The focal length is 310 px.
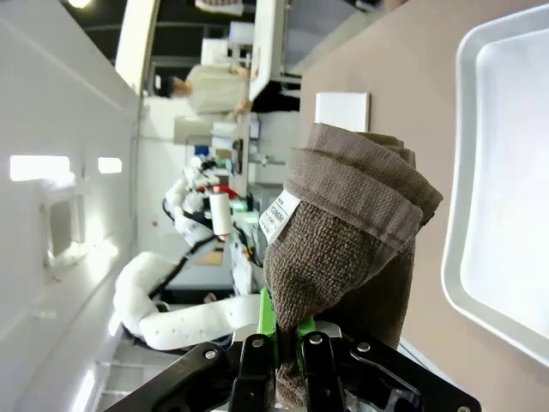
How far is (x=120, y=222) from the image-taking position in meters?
4.590

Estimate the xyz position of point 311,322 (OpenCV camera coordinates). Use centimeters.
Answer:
(1.4, 4.1, 11.0)

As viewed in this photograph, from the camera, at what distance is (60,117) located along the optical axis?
236.9 centimetres

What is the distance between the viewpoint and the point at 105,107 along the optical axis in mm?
3610

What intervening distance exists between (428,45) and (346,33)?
2.324m

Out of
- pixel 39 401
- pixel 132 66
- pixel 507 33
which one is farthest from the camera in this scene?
pixel 132 66

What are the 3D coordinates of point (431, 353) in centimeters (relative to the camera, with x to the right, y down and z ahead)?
(23.7, 21.3, 39.7)

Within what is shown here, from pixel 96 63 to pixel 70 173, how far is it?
4.666ft

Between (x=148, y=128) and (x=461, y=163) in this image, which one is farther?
(x=148, y=128)

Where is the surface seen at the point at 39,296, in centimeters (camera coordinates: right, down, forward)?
(-195.4, 70.6, 201.6)

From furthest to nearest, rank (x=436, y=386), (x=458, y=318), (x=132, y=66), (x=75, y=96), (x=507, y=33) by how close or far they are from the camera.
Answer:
(x=132, y=66)
(x=75, y=96)
(x=458, y=318)
(x=507, y=33)
(x=436, y=386)

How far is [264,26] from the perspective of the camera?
1.695 metres

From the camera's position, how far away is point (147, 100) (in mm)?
5243

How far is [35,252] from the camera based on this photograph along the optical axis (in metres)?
2.010

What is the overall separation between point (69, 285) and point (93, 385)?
132.0 centimetres

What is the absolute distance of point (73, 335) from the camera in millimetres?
2585

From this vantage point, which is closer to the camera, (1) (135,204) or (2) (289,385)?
(2) (289,385)

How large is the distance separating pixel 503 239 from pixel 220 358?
0.345 m

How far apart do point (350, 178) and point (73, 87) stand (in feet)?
11.264

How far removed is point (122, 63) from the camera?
15.752ft

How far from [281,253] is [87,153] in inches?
149.68

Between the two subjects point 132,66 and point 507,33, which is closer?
point 507,33

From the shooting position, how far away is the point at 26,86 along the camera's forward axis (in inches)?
65.87
